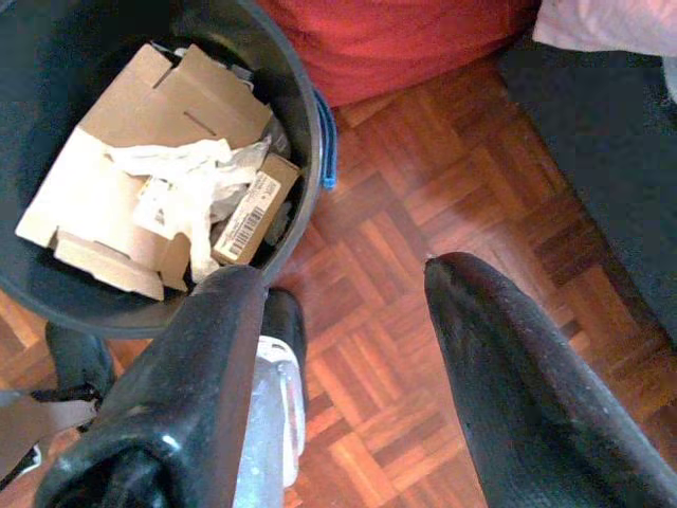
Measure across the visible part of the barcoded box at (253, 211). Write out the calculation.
Actual size ≈ 3.8 cm
Edges: (240, 203), (272, 222)
Apparent size = √((272 − 240)² + (222 − 203)²) = 37 px
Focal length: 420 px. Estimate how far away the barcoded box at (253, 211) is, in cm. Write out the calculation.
Distance from the camera = focal length × actual size ÷ apparent size = 420 × 3.8 ÷ 37 = 43.1 cm
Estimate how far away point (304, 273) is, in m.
0.625
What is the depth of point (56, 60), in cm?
37.4
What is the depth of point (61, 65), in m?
0.379
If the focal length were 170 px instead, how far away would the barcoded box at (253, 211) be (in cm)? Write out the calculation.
Distance from the camera = focal length × actual size ÷ apparent size = 170 × 3.8 ÷ 37 = 17.5 cm
